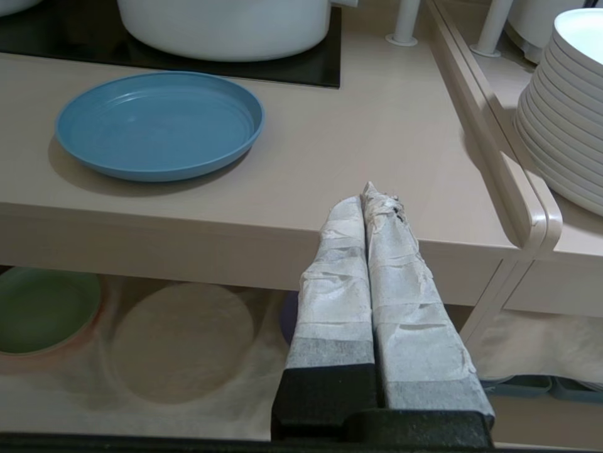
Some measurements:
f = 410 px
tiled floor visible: no
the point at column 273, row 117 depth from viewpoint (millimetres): 470
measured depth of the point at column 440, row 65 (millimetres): 604
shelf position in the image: column 193, row 419
